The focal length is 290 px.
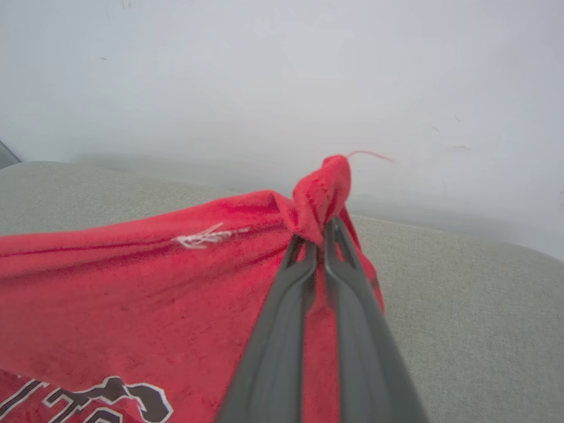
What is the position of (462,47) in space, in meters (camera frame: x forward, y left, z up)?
(0.335, -0.228, 0.210)

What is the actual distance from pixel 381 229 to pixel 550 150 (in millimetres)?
287

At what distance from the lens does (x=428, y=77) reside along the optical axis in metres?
0.375

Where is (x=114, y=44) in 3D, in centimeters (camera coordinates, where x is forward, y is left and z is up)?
(51.1, 28.3, 28.3)

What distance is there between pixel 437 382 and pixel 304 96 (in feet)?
1.408

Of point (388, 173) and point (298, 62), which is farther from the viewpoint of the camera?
point (388, 173)

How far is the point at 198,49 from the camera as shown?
18.25 inches

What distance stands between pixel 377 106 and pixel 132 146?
570 millimetres

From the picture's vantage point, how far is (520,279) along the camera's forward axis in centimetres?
35.0

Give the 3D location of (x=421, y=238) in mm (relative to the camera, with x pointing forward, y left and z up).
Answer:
(413, -210, -42)

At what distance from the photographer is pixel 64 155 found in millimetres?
841

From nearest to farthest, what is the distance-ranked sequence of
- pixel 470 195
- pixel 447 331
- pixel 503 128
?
pixel 447 331 → pixel 503 128 → pixel 470 195

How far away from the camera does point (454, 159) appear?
454mm

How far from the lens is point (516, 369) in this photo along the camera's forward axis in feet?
0.923

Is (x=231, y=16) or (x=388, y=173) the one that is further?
(x=388, y=173)

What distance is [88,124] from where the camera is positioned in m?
0.705

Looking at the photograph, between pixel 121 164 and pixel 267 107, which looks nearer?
pixel 267 107

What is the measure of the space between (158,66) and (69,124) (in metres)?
0.366

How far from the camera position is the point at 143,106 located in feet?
1.964

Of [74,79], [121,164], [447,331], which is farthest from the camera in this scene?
[121,164]

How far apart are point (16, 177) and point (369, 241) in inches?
28.04

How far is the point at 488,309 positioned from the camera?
0.327m

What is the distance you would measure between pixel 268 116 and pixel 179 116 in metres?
0.191
